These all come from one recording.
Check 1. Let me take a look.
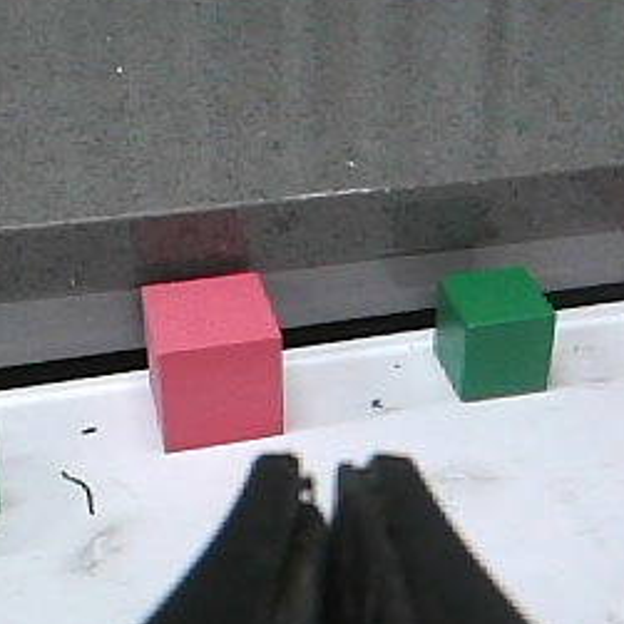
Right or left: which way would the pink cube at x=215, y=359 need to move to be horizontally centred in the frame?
right

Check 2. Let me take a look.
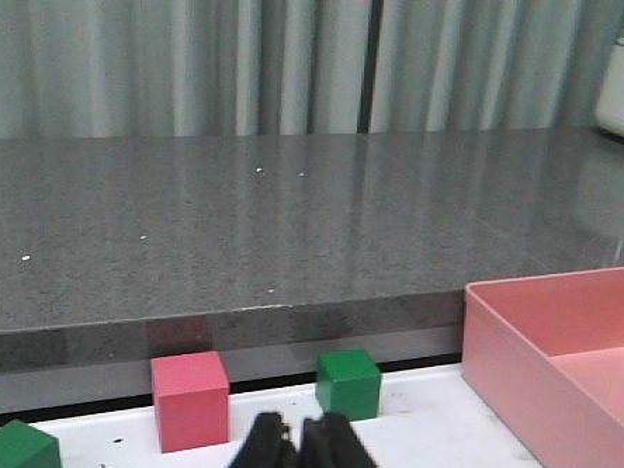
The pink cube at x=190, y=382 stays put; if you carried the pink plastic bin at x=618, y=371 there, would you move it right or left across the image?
left

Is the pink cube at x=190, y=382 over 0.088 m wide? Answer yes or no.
no

